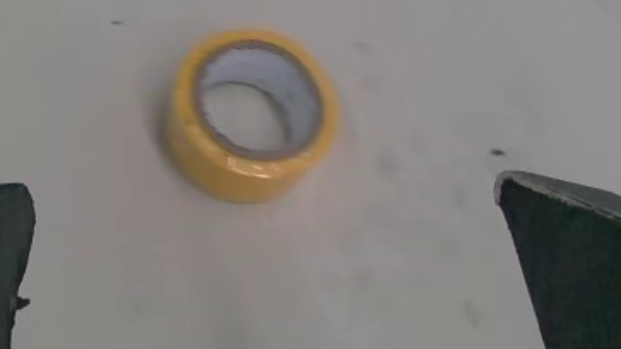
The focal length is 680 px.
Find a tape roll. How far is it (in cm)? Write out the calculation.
Location: (264, 60)
Endpoints: (185, 175), (307, 53)
Size in pixels = sqrt((307 - 185)**2 + (175 - 53)**2) = 173 px
Real size ~ 4.7 cm
Distance = focal length * real size / size in pixels = 680 * 4.7 / 173 = 18.5 cm
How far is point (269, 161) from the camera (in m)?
0.17
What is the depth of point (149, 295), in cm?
15.8
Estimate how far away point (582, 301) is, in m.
0.08
